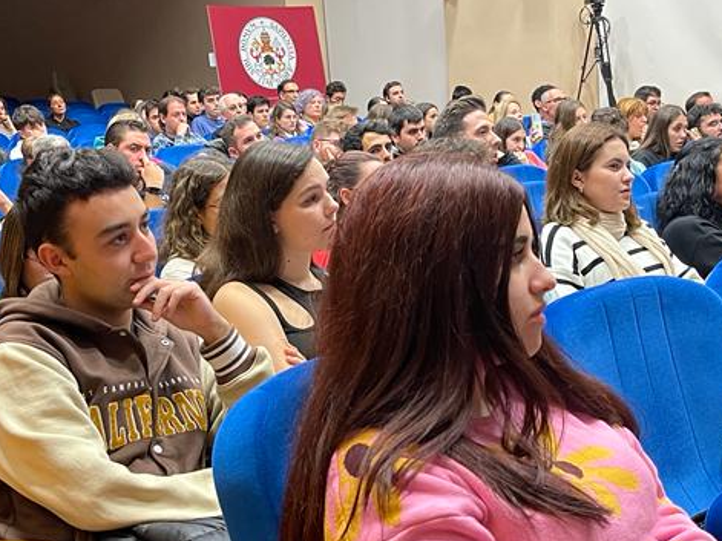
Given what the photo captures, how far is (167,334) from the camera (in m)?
1.84

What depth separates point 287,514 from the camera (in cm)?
114

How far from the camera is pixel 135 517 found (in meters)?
1.60

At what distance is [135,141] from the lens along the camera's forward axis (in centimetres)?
572

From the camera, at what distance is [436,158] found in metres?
1.19

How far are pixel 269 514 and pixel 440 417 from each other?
203 millimetres

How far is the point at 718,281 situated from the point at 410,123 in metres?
4.13

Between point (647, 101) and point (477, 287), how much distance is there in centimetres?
741

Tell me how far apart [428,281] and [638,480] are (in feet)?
1.02

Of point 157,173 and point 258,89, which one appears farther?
point 258,89

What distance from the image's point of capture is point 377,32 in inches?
442

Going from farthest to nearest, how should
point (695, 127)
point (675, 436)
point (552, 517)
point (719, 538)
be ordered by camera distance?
point (695, 127)
point (675, 436)
point (719, 538)
point (552, 517)

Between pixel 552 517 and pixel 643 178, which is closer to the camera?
pixel 552 517

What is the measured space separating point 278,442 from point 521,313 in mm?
271

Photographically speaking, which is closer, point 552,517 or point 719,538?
point 552,517

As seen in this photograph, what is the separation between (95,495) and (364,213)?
0.63 metres

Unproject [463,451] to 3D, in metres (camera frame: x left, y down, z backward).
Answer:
(-0.09, 0.16, -1.10)

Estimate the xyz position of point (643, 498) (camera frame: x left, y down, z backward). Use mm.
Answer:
(-282, 228, -1219)

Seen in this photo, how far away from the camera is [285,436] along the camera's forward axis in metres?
1.22

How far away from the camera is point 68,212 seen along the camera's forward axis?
5.65ft

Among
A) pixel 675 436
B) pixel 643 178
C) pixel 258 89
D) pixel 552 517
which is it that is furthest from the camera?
pixel 258 89

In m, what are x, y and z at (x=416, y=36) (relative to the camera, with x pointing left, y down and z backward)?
(-0.48, -2.04, -10.86)

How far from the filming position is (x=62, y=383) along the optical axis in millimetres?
1610
